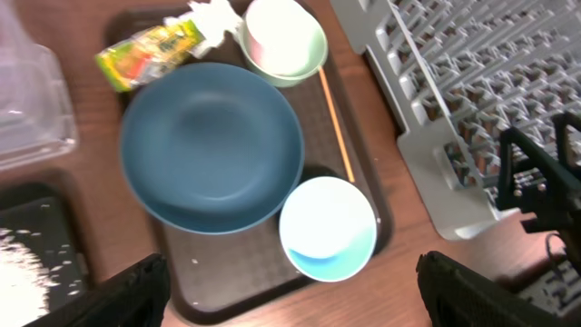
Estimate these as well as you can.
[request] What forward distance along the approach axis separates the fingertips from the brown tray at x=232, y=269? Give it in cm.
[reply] 19.1
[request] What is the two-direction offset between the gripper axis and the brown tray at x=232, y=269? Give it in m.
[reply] left 0.071, down 0.196
